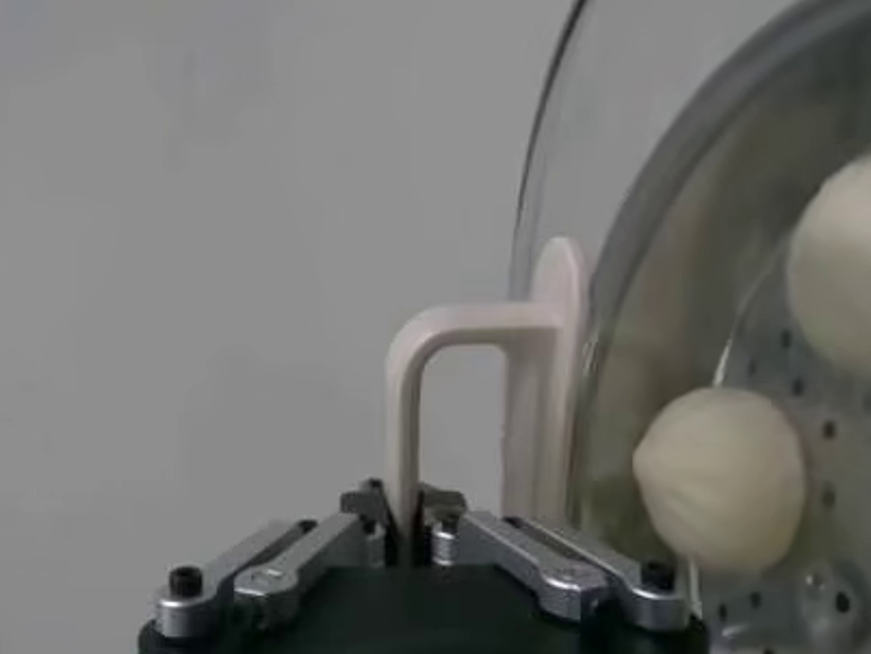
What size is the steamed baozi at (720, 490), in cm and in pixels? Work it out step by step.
Physical size ≈ 7.4 cm
Edge pixels: (720, 388), (720, 572)
Size in the image = 572 - 388 = 184 px
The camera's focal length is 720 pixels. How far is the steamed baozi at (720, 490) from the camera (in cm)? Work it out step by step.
Depth = focal length * physical size / size in the image = 720 * 7.4 / 184 = 29.0 cm
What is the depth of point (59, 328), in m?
0.546
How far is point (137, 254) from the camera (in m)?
0.538
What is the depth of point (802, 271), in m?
0.223
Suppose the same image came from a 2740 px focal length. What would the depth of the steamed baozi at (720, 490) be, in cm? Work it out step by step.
Depth = focal length * physical size / size in the image = 2740 * 7.4 / 184 = 110.2 cm
